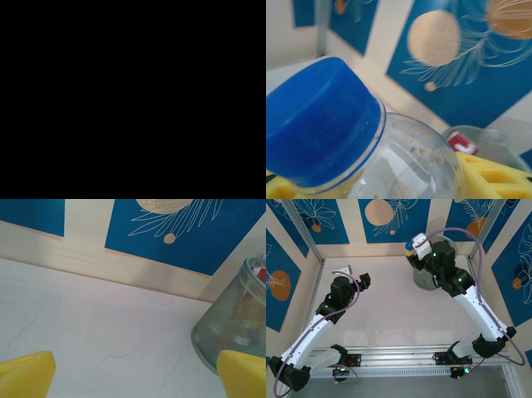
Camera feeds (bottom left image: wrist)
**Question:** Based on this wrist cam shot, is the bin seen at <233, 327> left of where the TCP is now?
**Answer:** no

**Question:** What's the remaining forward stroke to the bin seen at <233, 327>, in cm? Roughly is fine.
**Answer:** 25 centimeters more.

